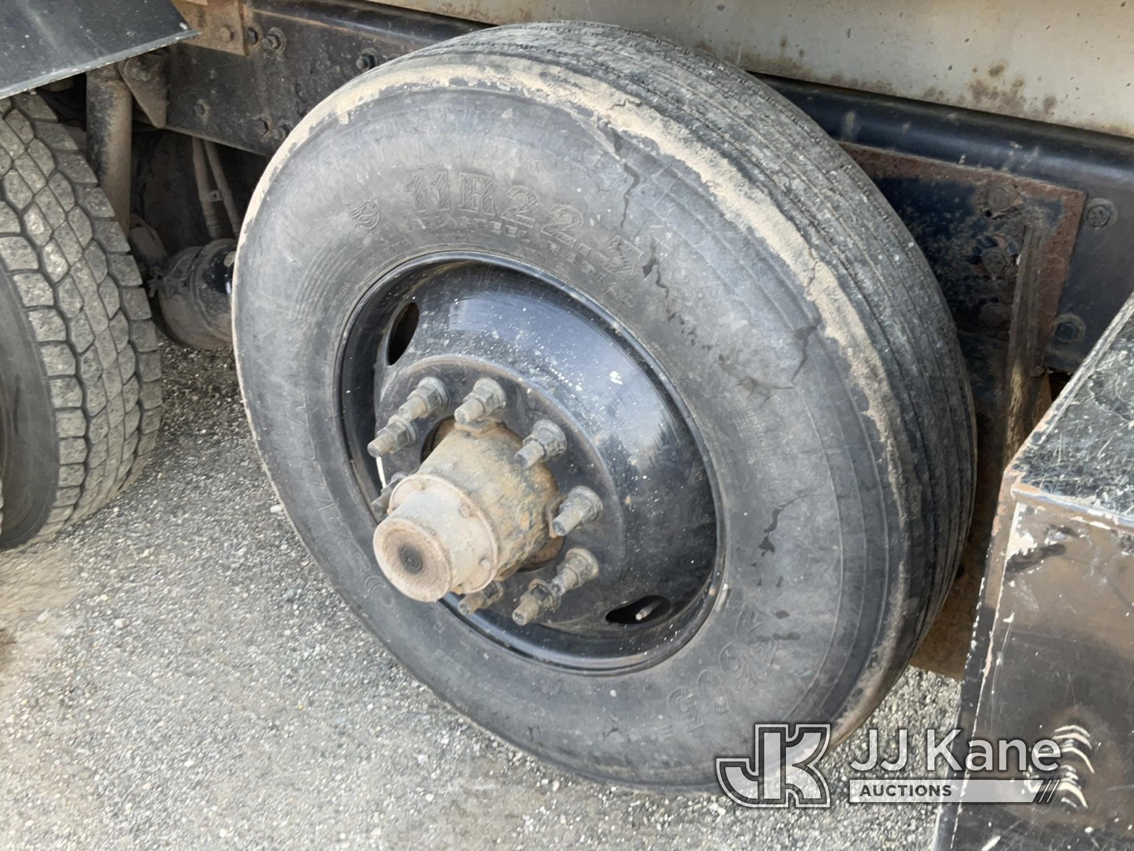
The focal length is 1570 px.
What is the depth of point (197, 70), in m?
2.511
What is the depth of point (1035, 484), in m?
1.463
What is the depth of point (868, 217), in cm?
183.2
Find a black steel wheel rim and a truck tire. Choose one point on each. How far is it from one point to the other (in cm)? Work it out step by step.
Black steel wheel rim: pixel (595, 425), depth ≈ 194.1 cm
Truck tire: pixel (681, 317), depth ≈ 180.5 cm
Offset across the image ≈ 15.7 cm
Depth offset = 194.1 - 180.5 = 13.6 cm
Total distance = √(offset across the image² + depth offset²) = √(15.7² + 13.6²) = 20.8 cm
